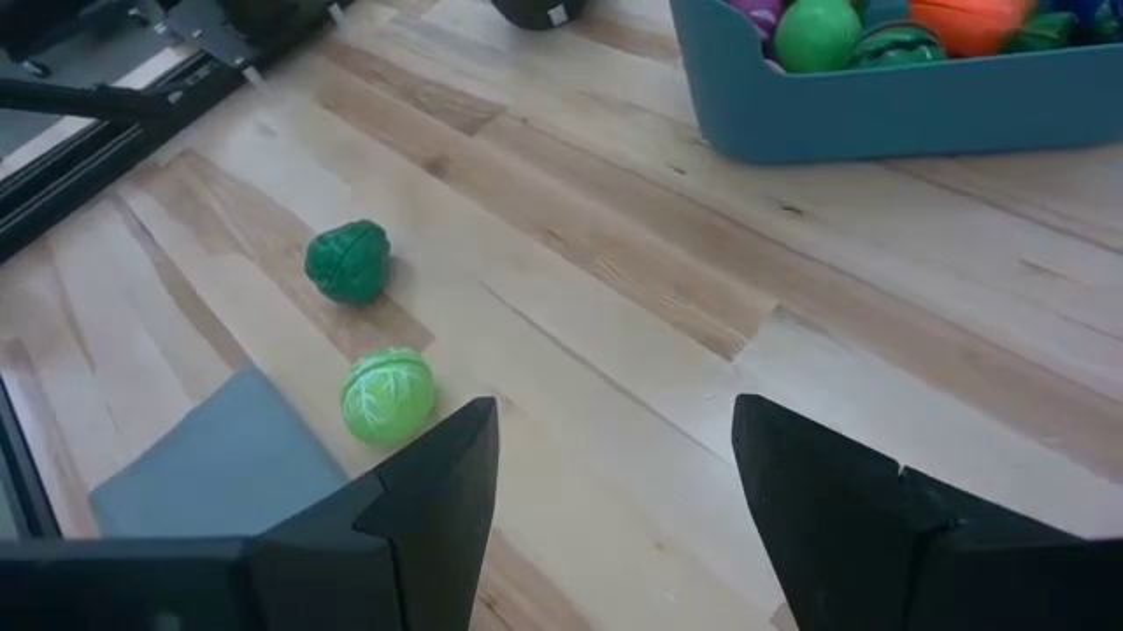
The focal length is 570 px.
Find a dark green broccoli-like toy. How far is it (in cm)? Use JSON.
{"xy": [348, 251], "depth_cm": 34.5}
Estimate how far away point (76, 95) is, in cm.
48.4
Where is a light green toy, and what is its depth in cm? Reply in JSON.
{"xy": [388, 386], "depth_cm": 28.5}
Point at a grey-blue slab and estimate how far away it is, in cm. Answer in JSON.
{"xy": [239, 467], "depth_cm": 31.2}
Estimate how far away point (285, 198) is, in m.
0.452
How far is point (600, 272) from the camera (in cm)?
34.1
